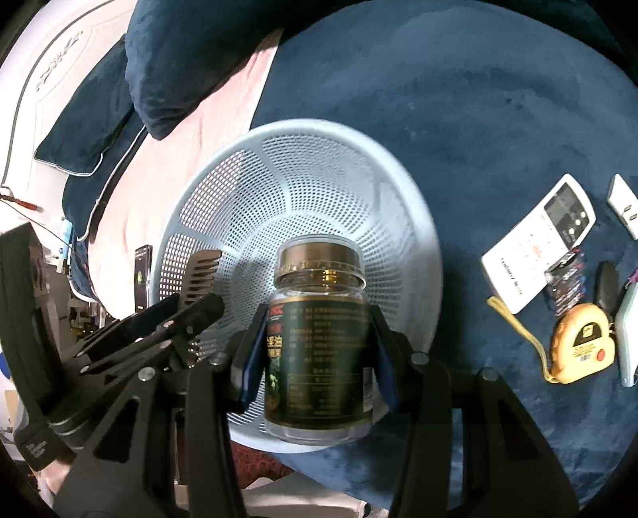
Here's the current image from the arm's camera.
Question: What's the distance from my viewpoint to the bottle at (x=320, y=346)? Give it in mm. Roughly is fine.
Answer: 85

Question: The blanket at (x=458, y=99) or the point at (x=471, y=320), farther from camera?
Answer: blanket at (x=458, y=99)

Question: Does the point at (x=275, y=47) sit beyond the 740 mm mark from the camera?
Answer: No.

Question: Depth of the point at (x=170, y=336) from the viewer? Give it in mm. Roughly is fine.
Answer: 112

